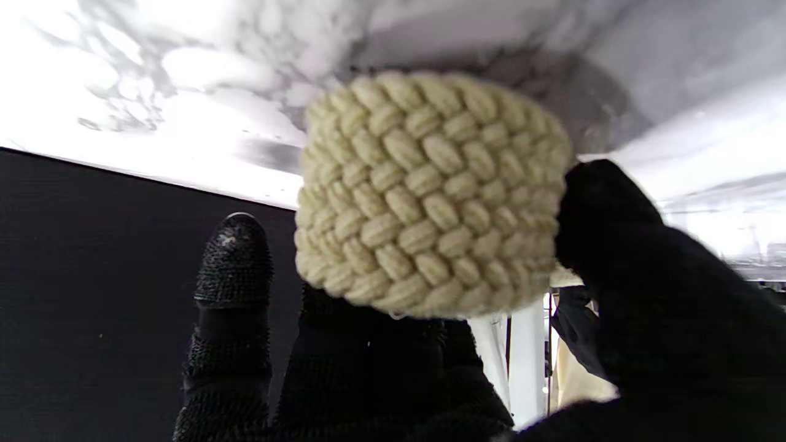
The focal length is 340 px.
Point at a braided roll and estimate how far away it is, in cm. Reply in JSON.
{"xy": [438, 155], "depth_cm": 5.8}
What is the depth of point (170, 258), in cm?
15.3
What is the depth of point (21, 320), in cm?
11.8
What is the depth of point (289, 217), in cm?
19.9
